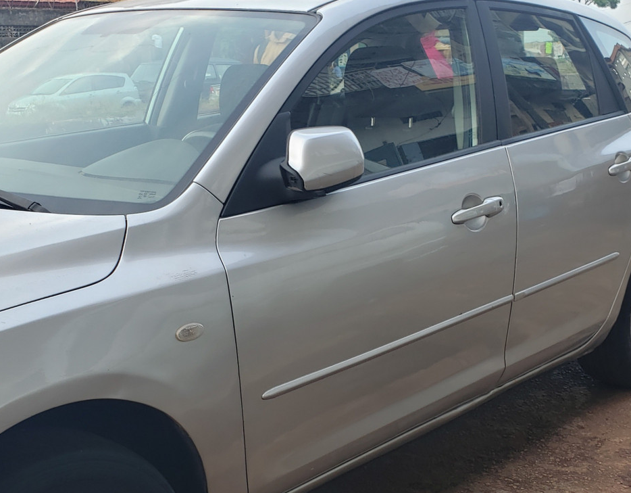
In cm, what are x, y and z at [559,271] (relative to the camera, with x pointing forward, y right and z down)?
(301, 85, 9)

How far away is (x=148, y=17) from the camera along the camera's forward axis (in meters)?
2.77

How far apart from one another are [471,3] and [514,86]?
321 millimetres

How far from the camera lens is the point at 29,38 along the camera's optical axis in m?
3.01

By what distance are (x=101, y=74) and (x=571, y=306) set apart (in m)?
1.82

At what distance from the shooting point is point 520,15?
3151 millimetres

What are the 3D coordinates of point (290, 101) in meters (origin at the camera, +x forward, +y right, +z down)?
(2.28, -0.07, -0.39)

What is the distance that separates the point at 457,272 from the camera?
2.57 meters

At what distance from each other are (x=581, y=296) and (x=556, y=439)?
0.63m

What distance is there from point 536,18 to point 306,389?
1829mm

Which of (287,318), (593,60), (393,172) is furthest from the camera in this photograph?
(593,60)

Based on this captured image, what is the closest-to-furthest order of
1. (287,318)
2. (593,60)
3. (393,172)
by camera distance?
(287,318) < (393,172) < (593,60)

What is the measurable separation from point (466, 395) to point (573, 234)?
72cm

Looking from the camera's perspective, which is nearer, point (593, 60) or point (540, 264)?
point (540, 264)

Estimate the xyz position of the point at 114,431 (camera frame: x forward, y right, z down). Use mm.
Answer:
(1909, -457, 421)

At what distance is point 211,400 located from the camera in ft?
6.44

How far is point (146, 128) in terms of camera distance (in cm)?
238

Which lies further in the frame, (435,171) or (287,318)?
(435,171)

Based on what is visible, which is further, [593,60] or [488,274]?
[593,60]

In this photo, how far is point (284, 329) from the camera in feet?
6.90

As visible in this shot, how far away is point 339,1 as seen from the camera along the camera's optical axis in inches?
101

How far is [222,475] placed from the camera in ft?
6.70

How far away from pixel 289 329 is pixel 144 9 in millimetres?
1328
